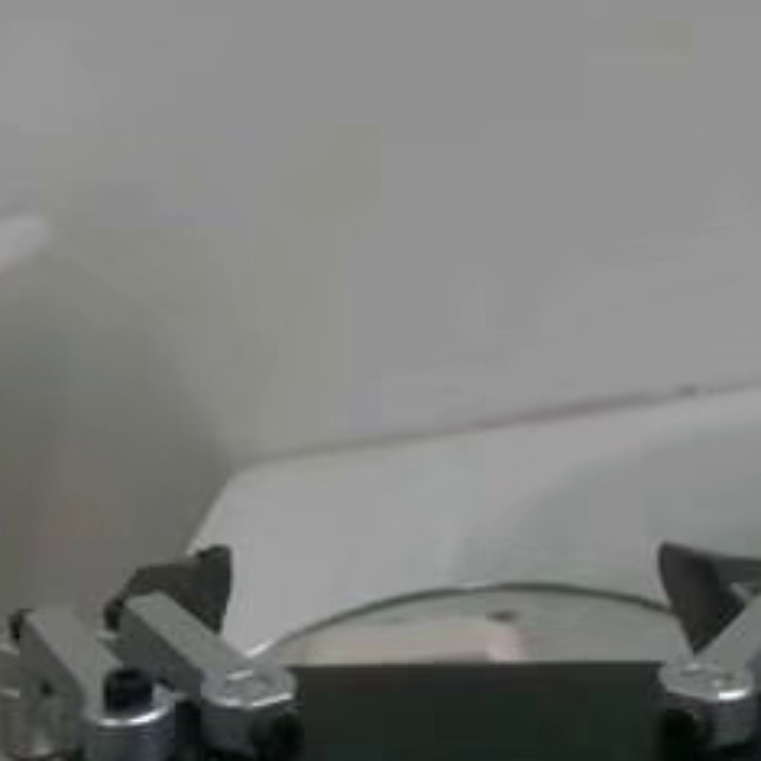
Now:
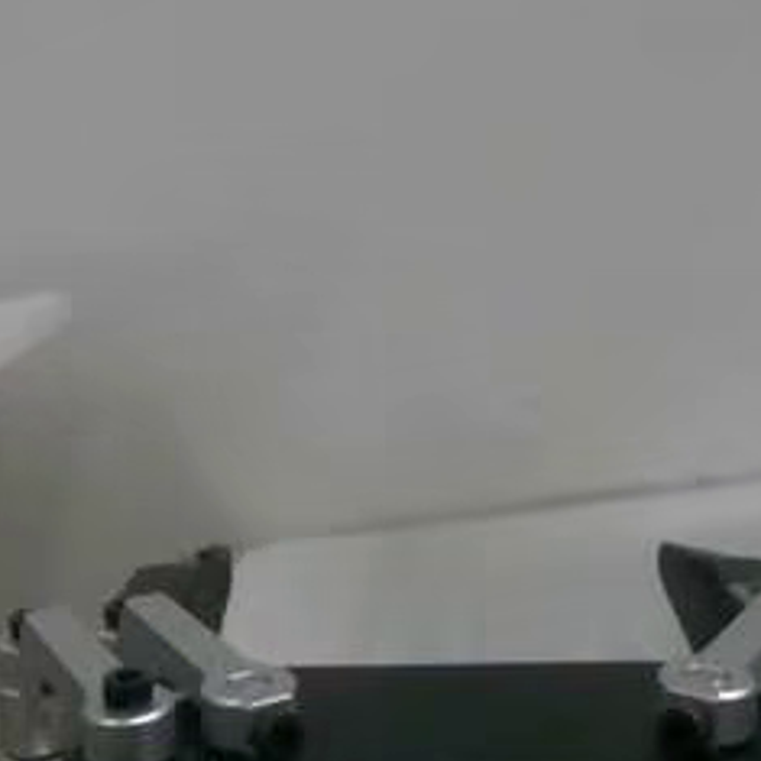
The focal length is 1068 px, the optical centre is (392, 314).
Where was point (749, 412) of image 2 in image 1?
[736, 319]
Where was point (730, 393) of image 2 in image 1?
[716, 299]
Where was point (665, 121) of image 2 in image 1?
[649, 24]
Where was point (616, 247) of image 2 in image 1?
[601, 154]
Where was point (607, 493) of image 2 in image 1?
[595, 403]
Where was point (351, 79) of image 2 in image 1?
out of view
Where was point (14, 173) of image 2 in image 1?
out of view
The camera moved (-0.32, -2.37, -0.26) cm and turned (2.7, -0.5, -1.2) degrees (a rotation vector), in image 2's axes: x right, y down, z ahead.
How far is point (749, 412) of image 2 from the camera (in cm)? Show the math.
Match in image 1: (736, 319)
Lens distortion: small
With the camera's turn undone = (736, 319) rotated by (-2.7, 0.5, 1.2) degrees = (746, 377)
Disparity in y = 377 - 412 = -35 px
Pixels from centre = 377 - 314 = 63 px
Depth = (focal length * move down - pixels from centre * move ahead) / disparity = (1068 * (-2.37) - 63 * (-0.26)) / (-35) = (-2531.16 - (-16.38)) / (-35) = -2514.78 / (-35) = 71.9 cm
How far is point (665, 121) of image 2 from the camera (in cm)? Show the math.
Match in image 1: (649, 24)
Lens distortion: small
With the camera's turn undone = (649, 24) rotated by (-2.7, 0.5, 1.2) degrees = (661, 82)
Disparity in y = 82 - 121 = -39 px
Pixels from centre = 82 - 314 = -232 px
Depth = (focal length * move down - pixels from centre * move ahead) / disparity = (1068 * (-2.37) - (-232) * (-0.26)) / (-39) = (-2531.16 - 60.32) / (-39) = -2591.48 / (-39) = 66.4 cm
